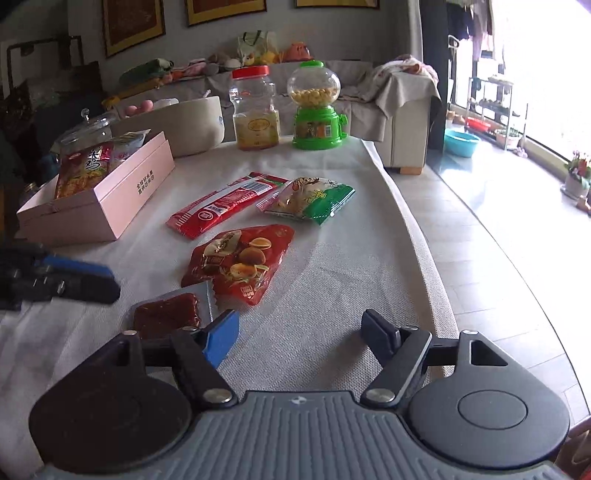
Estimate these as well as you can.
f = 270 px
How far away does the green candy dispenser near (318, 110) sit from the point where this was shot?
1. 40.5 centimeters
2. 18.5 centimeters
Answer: 1
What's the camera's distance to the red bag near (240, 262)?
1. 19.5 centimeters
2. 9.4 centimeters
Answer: 1
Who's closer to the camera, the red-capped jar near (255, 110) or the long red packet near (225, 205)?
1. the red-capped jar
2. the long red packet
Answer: 2
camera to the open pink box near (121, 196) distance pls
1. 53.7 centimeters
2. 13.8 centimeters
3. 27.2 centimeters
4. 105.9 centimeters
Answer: 3
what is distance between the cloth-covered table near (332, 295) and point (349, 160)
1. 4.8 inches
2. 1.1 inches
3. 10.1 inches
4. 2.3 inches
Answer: 3
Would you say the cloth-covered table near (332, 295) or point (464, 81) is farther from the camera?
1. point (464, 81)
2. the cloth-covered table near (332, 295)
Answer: 1
